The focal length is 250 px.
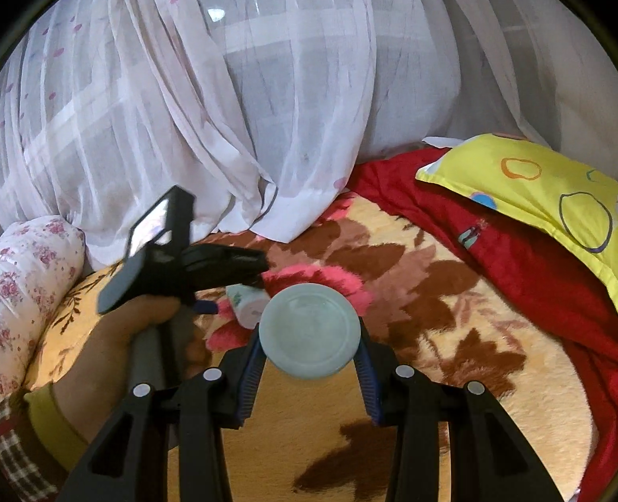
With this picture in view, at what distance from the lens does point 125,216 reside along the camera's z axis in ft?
1.641

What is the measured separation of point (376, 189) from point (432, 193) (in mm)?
147

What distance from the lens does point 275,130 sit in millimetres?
460

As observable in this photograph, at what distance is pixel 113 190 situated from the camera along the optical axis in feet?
1.464

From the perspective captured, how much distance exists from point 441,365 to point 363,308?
0.113 meters

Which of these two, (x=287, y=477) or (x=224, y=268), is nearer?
(x=287, y=477)

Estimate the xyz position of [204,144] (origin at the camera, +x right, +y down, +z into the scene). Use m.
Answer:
(-0.188, -0.197, 0.387)

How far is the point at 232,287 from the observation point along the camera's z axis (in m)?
0.283

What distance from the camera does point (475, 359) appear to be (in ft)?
0.552

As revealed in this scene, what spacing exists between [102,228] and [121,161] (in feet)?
0.740

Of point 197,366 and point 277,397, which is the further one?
point 277,397

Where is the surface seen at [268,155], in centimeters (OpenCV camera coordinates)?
(-8.6, -20.2, 48.4)

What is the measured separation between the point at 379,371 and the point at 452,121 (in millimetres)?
594

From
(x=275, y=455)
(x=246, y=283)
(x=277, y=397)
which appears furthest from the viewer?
(x=246, y=283)

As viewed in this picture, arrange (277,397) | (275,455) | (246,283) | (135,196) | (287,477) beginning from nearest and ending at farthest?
1. (287,477)
2. (275,455)
3. (277,397)
4. (246,283)
5. (135,196)

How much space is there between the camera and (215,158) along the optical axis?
39.7 cm

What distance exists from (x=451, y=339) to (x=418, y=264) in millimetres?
130

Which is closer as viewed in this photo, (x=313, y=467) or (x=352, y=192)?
(x=313, y=467)

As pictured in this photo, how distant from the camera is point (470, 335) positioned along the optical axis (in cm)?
19.4

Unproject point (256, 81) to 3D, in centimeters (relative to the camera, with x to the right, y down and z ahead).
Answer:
(-10.8, -35.1, 40.7)

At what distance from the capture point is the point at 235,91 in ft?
1.352

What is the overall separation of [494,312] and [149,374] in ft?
1.041

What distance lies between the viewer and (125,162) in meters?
0.418
